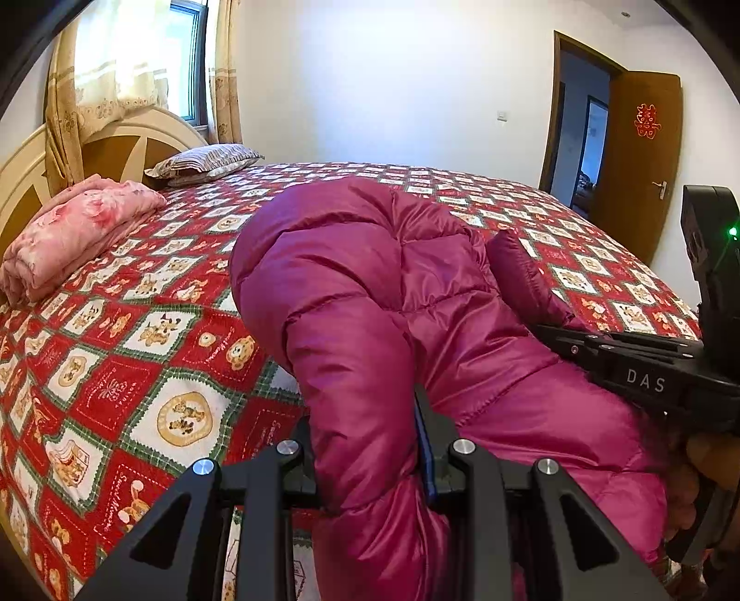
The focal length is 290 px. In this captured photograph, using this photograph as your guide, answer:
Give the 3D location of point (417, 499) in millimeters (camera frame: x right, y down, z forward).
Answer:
(14, 58, 77)

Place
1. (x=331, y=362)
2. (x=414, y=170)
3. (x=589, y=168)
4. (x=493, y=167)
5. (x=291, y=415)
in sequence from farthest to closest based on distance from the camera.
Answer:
(x=589, y=168)
(x=493, y=167)
(x=414, y=170)
(x=291, y=415)
(x=331, y=362)

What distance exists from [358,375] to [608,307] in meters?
0.46

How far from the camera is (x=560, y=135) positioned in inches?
106.14

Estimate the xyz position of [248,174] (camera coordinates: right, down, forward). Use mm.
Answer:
(-539, -628, 1041)

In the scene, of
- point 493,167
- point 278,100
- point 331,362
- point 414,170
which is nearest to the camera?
point 331,362

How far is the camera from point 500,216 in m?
0.63

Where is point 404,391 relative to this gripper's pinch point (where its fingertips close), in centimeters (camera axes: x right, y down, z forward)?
(1.1, -1.0, -3.5)

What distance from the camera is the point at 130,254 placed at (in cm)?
41.9

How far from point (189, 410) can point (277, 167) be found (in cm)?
128.4

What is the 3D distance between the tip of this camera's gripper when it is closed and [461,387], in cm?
4.6

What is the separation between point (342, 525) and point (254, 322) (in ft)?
0.28

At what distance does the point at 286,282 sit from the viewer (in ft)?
0.34

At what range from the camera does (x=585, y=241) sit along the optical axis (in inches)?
22.89

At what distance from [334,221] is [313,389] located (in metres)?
0.08

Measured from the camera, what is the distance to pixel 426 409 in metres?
0.10

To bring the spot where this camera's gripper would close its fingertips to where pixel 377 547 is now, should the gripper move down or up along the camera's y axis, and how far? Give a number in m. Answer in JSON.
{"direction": "down", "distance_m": 0.034}

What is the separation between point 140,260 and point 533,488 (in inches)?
23.83

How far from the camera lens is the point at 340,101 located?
65.79 inches

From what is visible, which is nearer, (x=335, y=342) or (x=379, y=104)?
(x=335, y=342)

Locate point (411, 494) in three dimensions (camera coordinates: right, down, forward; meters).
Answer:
(0.012, 0.056, 0.078)

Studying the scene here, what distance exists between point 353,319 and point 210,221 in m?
0.60

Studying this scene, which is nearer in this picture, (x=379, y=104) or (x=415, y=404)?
(x=415, y=404)

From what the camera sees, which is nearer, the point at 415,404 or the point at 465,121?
the point at 415,404

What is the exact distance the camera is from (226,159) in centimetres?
106.5

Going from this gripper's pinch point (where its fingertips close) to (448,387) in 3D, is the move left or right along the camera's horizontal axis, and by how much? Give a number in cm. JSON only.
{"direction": "right", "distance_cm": 3.8}

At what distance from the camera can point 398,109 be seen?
1702 millimetres
